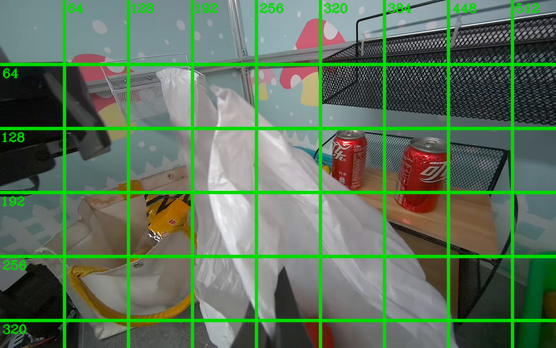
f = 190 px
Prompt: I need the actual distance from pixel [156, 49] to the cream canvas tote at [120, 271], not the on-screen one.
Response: About 0.653 m

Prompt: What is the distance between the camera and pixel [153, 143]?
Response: About 0.722 m

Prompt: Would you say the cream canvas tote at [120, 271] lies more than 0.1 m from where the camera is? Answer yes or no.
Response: Yes

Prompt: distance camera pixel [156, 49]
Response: About 0.651 m

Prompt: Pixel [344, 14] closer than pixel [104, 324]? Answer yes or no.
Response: No

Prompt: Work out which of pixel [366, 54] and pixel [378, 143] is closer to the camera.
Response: Pixel [366, 54]

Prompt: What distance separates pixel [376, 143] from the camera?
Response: About 0.552 m

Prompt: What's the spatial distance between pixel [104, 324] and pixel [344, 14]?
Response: About 0.844 m

